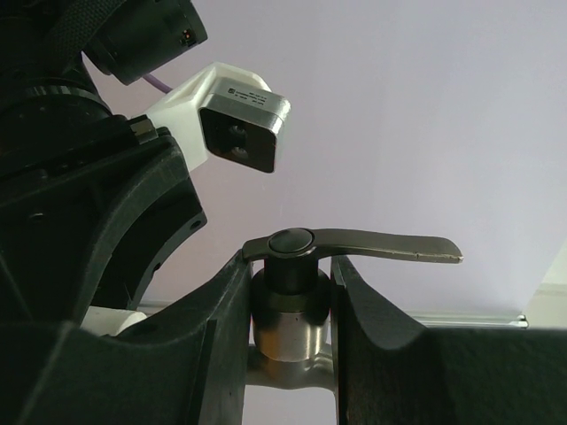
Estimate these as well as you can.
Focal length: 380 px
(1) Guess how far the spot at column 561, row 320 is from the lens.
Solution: 114.6 centimeters, roughly.
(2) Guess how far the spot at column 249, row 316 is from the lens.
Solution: 8.5 centimeters, roughly.
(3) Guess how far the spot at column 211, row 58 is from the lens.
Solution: 59.0 centimeters, roughly.
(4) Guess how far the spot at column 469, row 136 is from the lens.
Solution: 62.2 centimeters, roughly.
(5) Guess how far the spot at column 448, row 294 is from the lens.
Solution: 84.0 centimeters, roughly.
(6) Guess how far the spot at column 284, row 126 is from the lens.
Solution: 19.7 centimeters, roughly.
